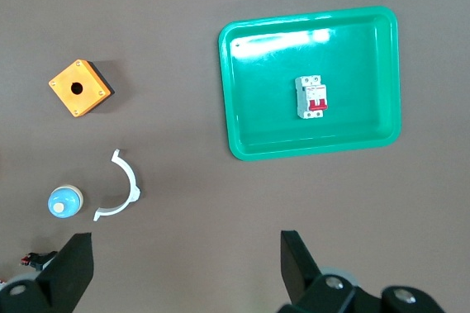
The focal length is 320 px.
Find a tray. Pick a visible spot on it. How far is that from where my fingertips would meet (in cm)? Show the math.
Where the fingertips would meet: pixel (186, 237), depth ~ 16.4 cm
Tray: pixel (344, 45), depth ~ 61.3 cm
Forward = object depth - fingertip depth = 61.3 - 16.4 = 44.9 cm
Right of the fingertips ~ 27.4 cm
Down from the fingertips ~ -20.5 cm
Total distance = sqrt(forward**2 + right**2 + down**2) = sqrt(44.9**2 + 27.4**2 + (-20.5)**2) = 56.5 cm
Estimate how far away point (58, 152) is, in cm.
63.9
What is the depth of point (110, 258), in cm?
66.7
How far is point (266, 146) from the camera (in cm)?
62.8
